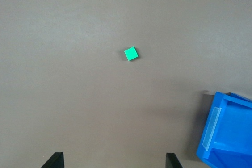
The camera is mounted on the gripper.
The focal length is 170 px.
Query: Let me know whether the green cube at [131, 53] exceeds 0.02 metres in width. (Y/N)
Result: Y
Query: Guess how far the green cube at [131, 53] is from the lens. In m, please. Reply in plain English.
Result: Estimated at 0.579 metres.
